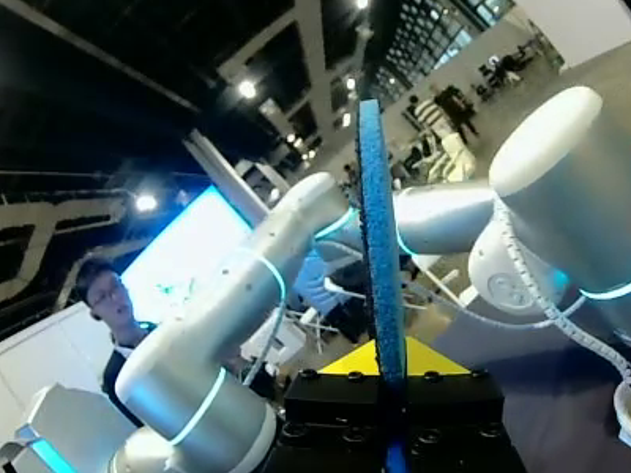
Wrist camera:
dist point (155, 197) to point (314, 368), in meters? Just the number.
4.90
From the camera's point of view, which is nearer: point (210, 246) or point (373, 84)?
point (210, 246)
How far from point (210, 246) is point (298, 338), in meters? Just the number.
2.93
